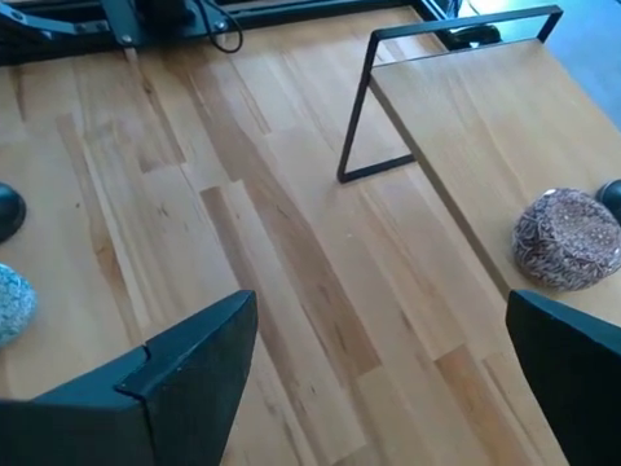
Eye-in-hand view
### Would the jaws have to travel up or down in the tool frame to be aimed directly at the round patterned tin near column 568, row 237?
down

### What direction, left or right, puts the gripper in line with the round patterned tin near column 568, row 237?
right

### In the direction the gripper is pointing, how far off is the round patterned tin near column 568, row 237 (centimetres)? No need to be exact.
14

